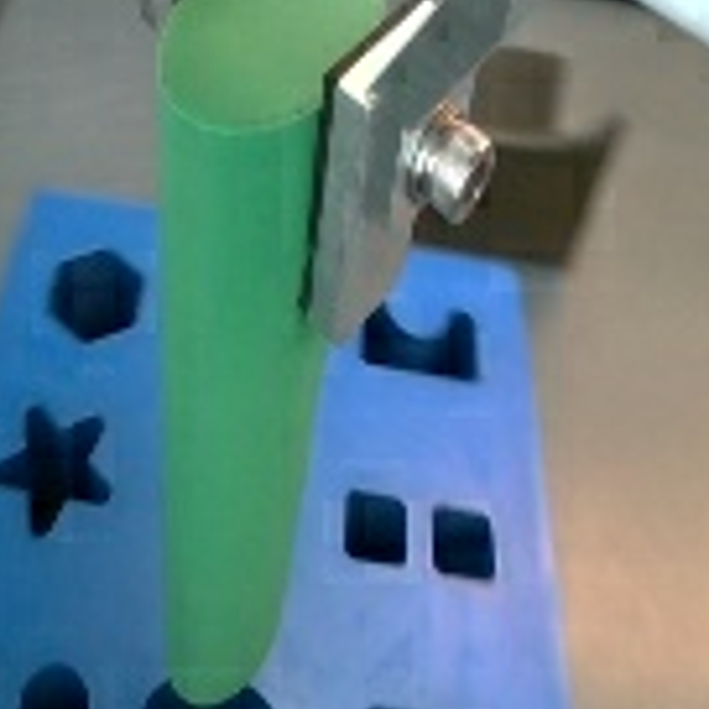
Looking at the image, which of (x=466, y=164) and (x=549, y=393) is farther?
(x=549, y=393)

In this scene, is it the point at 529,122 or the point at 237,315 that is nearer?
the point at 237,315

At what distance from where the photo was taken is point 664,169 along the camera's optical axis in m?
0.539

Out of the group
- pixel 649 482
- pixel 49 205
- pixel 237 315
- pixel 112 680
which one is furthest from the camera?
pixel 649 482

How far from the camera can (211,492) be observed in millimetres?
173

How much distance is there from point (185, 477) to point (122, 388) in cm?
15.6

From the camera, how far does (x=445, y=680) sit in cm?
28.3

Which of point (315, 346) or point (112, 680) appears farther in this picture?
point (112, 680)

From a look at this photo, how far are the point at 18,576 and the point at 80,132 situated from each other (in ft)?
0.842

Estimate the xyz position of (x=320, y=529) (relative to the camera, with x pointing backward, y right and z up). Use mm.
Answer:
(-304, -13, -49)

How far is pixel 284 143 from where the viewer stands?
12.2 cm

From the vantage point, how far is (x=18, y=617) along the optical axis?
26.3 cm

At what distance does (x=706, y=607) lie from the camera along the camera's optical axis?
1.246 ft

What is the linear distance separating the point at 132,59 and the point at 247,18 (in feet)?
1.363

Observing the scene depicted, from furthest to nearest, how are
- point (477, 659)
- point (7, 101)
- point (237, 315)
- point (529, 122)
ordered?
point (529, 122), point (7, 101), point (477, 659), point (237, 315)

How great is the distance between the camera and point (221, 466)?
6.61 inches

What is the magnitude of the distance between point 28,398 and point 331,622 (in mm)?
135

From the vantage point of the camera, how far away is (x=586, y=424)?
0.421m

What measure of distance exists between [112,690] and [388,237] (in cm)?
17.8

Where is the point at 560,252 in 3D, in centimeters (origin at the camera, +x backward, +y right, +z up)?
(-47.2, 11.1, 4.2)

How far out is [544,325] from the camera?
0.451m

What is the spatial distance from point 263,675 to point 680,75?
0.466 metres

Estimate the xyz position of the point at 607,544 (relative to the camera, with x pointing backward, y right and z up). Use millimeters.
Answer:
(-387, 112, -65)
